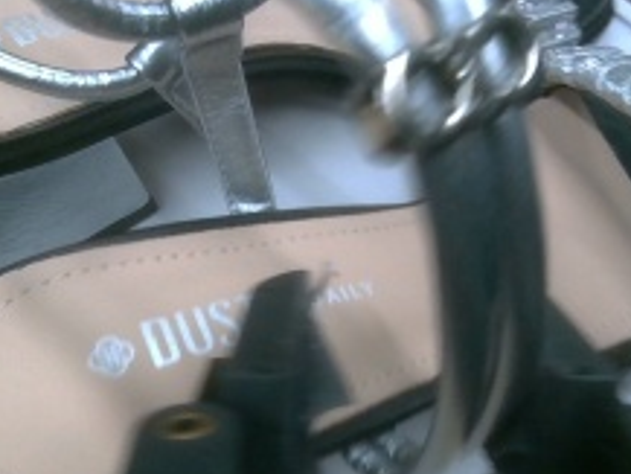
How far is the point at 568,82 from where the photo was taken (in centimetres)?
18.9

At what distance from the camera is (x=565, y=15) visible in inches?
7.58

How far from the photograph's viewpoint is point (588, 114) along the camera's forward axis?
0.626ft

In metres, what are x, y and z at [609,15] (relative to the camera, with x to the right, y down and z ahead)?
(0.102, -0.076, 0.220)

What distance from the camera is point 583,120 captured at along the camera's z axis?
192mm

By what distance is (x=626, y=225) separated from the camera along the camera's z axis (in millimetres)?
173

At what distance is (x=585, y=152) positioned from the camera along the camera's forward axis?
18.7 centimetres

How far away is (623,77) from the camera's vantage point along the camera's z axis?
178 millimetres

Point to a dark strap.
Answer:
(475, 263)

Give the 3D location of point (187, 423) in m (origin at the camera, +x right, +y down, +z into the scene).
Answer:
(-0.014, 0.021, 0.069)

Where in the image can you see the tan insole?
(79, 353)

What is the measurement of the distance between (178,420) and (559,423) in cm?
4.4

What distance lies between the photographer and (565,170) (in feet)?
0.602
